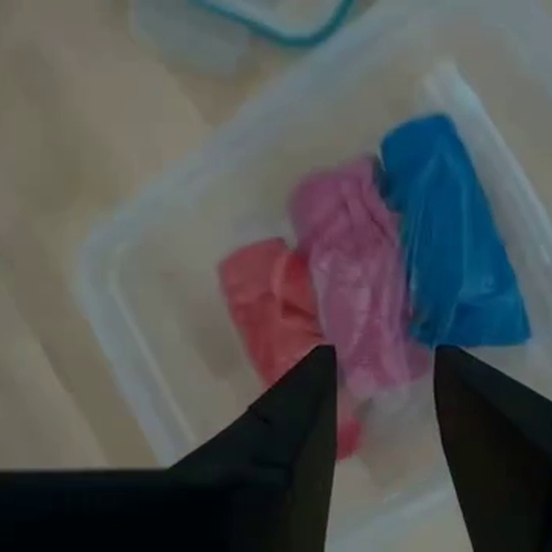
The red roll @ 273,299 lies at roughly 233 mm from the camera.
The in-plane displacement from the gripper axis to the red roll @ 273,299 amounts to 40 mm to the left and 35 mm down.
